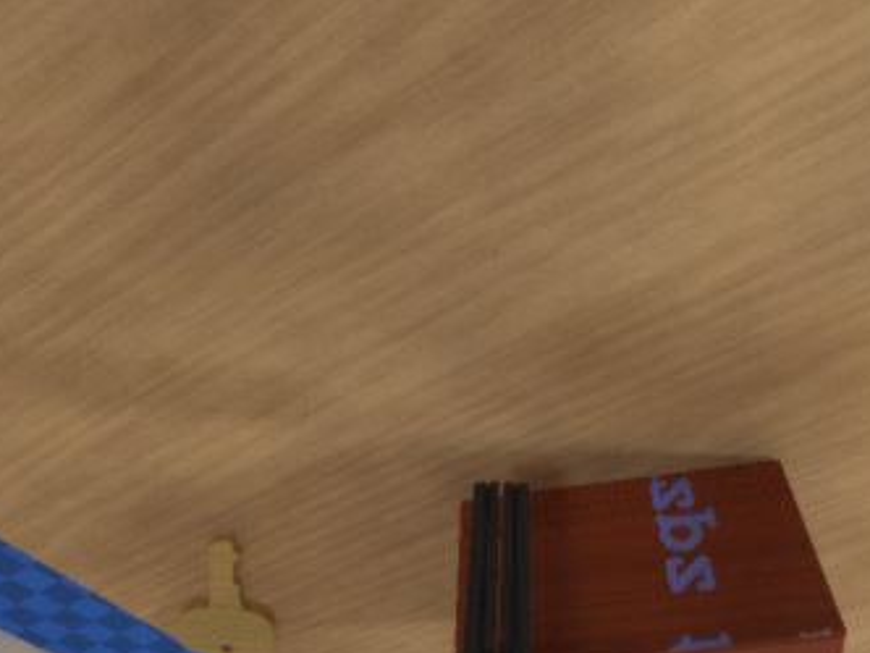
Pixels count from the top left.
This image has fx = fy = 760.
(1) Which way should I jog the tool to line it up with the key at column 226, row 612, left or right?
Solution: left
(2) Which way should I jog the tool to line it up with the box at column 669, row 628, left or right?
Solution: right
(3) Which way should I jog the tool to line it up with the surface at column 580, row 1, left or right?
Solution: right
